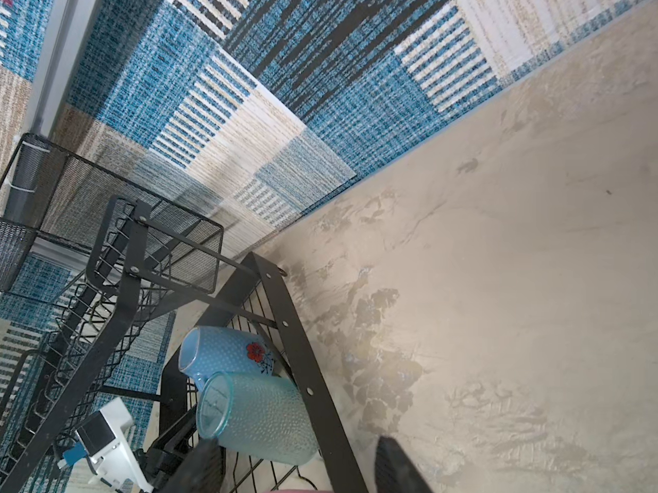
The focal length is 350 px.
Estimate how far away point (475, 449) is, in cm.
27.9
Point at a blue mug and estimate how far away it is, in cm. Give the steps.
Position in the image: (227, 350)
Edge pixels: (178, 363), (265, 343)
Span in pixels = sqrt((265 - 178)**2 + (363 - 343)**2) = 89 px
Actual span ~ 11.3 cm
Depth = focal length * actual span / span in pixels = 350 * 11.3 / 89 = 44.4 cm
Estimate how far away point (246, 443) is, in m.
0.330
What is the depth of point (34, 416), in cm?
43.3
